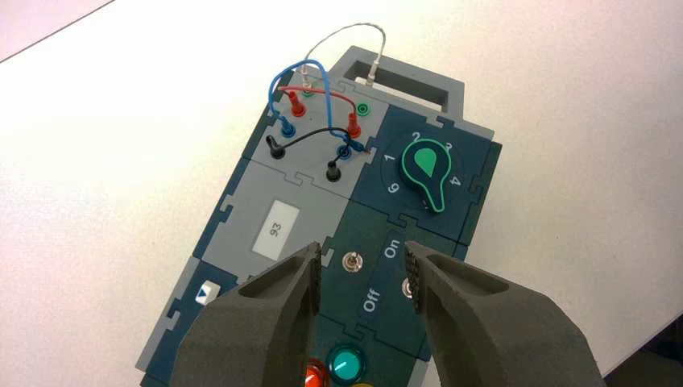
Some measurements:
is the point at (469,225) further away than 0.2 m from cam yes
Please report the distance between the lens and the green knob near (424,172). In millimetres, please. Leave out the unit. 291
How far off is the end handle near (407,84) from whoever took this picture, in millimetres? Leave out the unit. 345
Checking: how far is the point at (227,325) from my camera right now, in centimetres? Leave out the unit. 7.5
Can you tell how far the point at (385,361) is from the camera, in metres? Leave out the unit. 0.279
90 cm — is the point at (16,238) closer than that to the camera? yes
